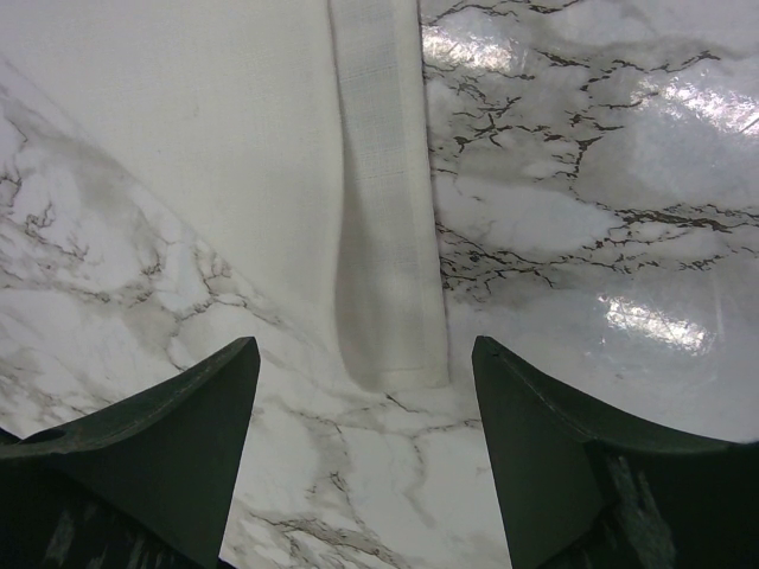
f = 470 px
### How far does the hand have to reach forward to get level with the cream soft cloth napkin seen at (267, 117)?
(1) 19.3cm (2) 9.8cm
(2) 9.8cm

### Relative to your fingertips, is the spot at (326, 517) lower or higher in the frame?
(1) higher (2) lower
(2) lower

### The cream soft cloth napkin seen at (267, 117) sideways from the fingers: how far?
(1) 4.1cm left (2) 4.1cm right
(1) 4.1cm left

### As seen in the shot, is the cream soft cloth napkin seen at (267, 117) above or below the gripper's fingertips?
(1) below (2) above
(2) above

